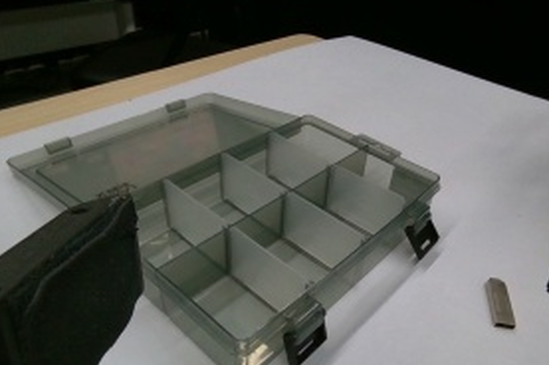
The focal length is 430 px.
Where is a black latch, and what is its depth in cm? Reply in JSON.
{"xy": [306, 338], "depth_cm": 22.6}
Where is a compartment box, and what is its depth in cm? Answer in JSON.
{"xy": [280, 201], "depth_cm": 27.9}
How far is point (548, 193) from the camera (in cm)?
38.8
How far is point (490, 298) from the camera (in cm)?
27.7
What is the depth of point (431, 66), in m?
0.623
